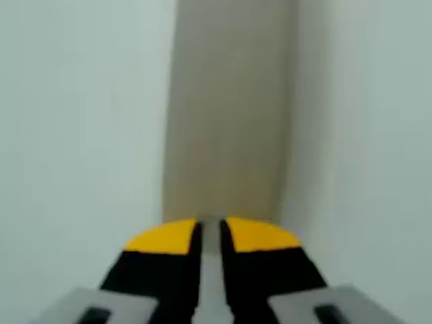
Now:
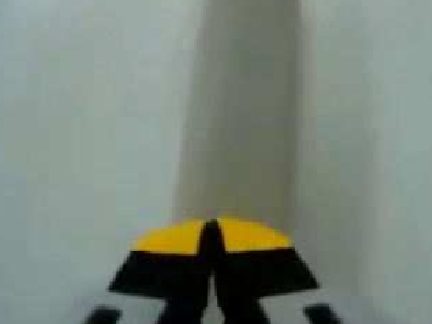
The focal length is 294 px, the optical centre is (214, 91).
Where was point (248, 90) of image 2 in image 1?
[245, 41]
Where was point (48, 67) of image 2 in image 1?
[12, 12]
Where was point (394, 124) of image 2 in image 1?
[386, 77]
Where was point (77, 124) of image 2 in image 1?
[52, 75]
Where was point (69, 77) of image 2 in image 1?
[37, 21]
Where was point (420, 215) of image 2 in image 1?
[402, 168]
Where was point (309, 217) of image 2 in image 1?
[300, 166]
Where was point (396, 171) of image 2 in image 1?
[384, 124]
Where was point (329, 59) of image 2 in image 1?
[325, 2]
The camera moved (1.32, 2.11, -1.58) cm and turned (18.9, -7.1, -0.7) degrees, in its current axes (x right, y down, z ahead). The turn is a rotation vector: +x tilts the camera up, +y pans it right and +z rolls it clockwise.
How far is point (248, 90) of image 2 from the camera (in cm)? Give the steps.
Match in image 1: (245, 41)
Lens distortion: small
Corrected for the turn = (245, 41) rotated by (-18.9, 7.1, 0.7) degrees = (283, 140)
Shift in y = 140 − 90 = 50 px
Pixels from centre = 140 − 91 = 49 px
Depth = (focal length × move down − pixels from centre × move ahead) ÷ shift = (294 × 2.11 − 49 × (-1.58)) ÷ 50 = (620.34 − (-77.42)) ÷ 50 = 697.76 ÷ 50 = 14.0 cm
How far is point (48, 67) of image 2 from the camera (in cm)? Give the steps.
Match in image 1: (12, 12)
Lens distortion: too large to triangulate
Estimated depth ≈ 20.9 cm
